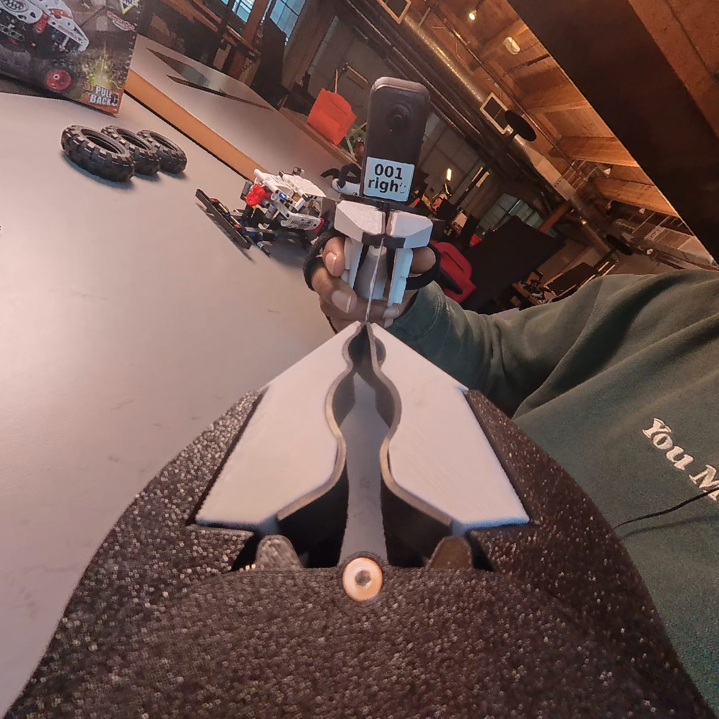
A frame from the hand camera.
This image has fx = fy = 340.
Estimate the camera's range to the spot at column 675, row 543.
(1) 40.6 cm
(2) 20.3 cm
2
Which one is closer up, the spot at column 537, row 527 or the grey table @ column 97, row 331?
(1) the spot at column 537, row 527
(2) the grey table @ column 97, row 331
1
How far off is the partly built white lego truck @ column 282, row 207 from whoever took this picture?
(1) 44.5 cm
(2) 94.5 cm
1
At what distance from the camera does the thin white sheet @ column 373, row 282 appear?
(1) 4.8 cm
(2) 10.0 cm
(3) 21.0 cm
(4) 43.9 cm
3
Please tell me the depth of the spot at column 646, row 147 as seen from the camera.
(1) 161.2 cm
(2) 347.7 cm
2
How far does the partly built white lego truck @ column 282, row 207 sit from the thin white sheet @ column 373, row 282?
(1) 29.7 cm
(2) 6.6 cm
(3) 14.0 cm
1
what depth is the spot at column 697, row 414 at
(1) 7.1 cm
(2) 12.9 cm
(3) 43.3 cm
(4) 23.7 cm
4
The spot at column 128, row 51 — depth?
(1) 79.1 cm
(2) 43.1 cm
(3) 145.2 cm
2
